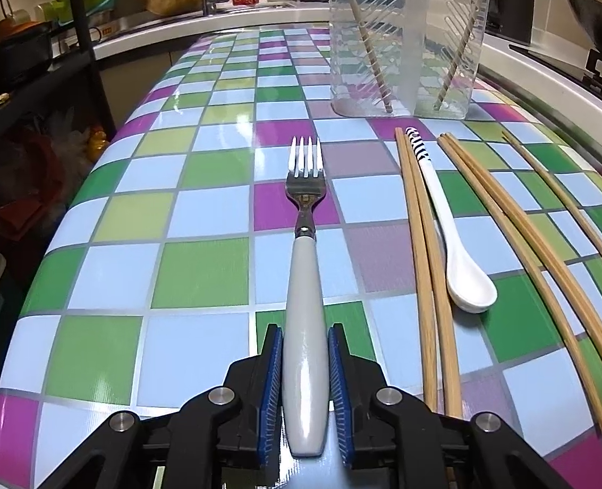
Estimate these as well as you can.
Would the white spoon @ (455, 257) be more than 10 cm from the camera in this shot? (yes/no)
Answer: Yes.
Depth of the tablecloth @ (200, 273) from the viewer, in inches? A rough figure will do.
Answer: 6 in.
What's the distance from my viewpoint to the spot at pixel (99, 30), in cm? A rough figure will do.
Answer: 85 cm.
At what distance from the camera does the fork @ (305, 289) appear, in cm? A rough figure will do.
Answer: 14 cm.
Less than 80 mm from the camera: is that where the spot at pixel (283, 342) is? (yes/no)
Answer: No.
